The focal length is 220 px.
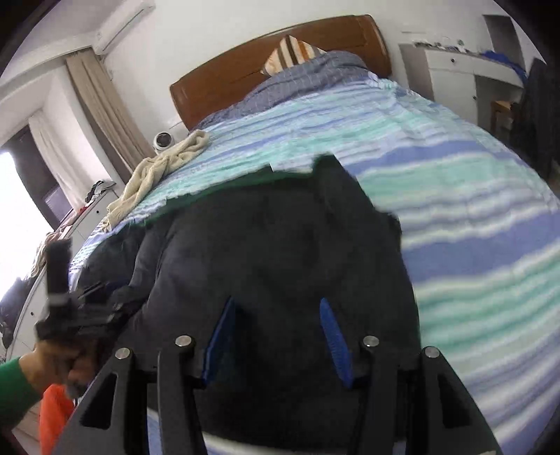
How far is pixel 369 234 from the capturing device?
0.149 m

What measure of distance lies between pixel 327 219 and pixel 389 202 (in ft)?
0.333

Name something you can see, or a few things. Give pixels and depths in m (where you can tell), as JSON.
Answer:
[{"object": "wooden headboard", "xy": [245, 69], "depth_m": 1.168}, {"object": "green sleeve", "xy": [14, 385]}, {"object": "jacket", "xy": [280, 238], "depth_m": 0.165}]

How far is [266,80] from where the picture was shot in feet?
3.943

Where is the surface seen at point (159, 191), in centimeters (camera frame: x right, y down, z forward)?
(-39.5, -16.6, 62.9)

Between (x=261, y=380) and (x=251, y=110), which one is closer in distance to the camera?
(x=261, y=380)

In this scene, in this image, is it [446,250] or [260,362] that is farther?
[446,250]

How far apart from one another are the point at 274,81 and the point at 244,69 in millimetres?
318

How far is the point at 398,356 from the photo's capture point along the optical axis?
0.208 feet

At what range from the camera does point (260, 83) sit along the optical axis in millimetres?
1225

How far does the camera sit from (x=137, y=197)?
0.624 m

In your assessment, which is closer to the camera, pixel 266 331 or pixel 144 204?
pixel 266 331

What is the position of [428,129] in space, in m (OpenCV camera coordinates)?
(0.276, -0.204, 0.279)

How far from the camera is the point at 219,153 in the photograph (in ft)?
2.218

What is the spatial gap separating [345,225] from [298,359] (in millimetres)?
104

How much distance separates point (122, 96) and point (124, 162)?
0.829m

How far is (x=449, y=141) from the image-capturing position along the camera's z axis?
0.779 ft

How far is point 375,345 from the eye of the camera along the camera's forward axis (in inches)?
2.70
